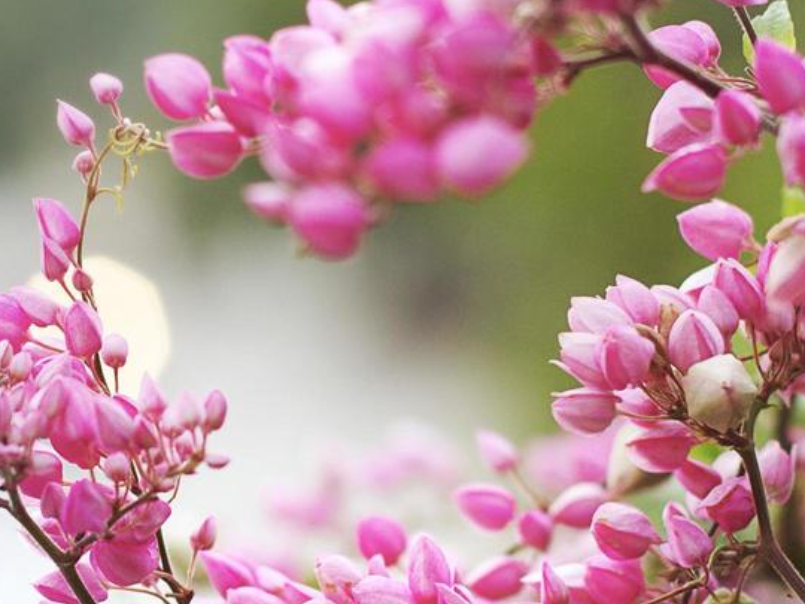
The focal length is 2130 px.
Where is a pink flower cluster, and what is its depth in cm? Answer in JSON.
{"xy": [368, 97], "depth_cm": 35.5}
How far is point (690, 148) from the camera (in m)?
0.411
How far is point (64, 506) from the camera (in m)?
0.416
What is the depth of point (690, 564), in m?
0.432
